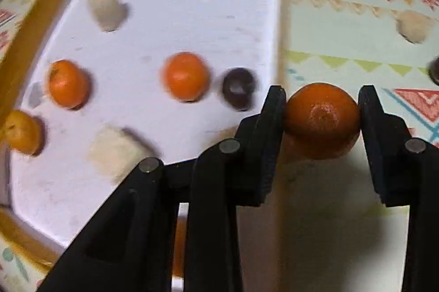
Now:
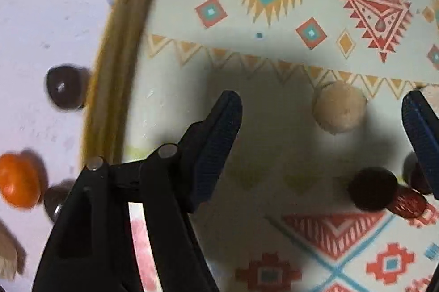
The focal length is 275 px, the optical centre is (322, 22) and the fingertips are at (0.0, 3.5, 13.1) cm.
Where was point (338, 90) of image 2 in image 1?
[412, 19]
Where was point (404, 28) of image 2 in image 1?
out of view
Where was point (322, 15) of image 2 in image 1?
out of view
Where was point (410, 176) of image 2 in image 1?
out of view
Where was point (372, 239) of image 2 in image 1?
out of view
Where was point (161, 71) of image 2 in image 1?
[304, 11]
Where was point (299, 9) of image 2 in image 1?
out of view
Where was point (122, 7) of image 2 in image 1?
out of view
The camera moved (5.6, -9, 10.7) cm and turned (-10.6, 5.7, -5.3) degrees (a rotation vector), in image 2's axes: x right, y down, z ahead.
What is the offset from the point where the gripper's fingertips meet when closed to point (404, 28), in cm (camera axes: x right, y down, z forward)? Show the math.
Match in image 1: out of view, so can't triangulate
Depth by eye ≈ 22.7 cm
Right of the camera = (x − centre x) × depth ÷ focal length = (404 − 322) × 22.7 ÷ 275 = 6.8 cm
Down from the camera = (y − centre y) × depth ÷ focal length = (28 − 22) × 22.7 ÷ 275 = 0.5 cm
Offset = (right, down, depth) − fingertips = (6.8, 0.5, 22.7) − (0.0, 3.5, 13.1) = (6.8, -3.0, 9.6) cm
If I closed now, would that point be between the fingertips? no
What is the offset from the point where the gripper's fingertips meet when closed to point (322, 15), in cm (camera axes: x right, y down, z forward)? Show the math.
Match in image 1: out of view, so can't triangulate
Depth by eye ≈ 20.4 cm
Right of the camera = (x − centre x) × depth ÷ focal length = (322 − 322) × 20.4 ÷ 275 = 0.0 cm
Down from the camera = (y − centre y) × depth ÷ focal length = (15 − 22) × 20.4 ÷ 275 = -0.5 cm
Offset = (right, down, depth) − fingertips = (0.0, -0.5, 20.4) − (0.0, 3.5, 13.1) = (0.0, -4.0, 7.3) cm
If I closed now, would that point be between the fingertips? no
